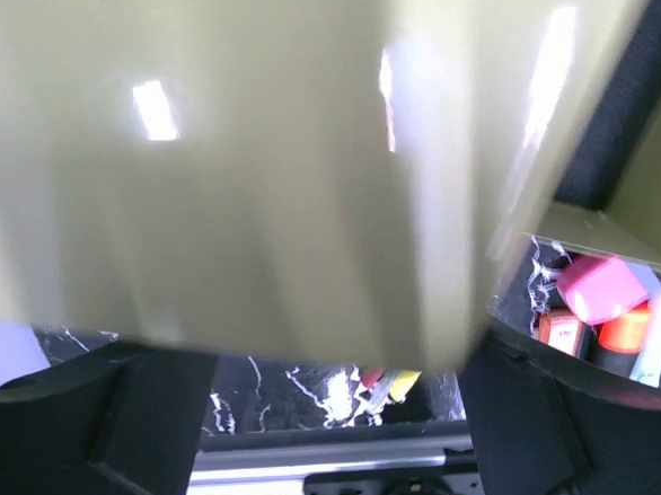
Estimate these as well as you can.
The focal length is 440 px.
Seen from the camera, of the surface at [69, 345] and the surface at [654, 298] the further one is the surface at [69, 345].
The estimated depth of the surface at [558, 364] from the camera is 8.6 cm.
The scene depth at the surface at [368, 298] is 8.2 cm.
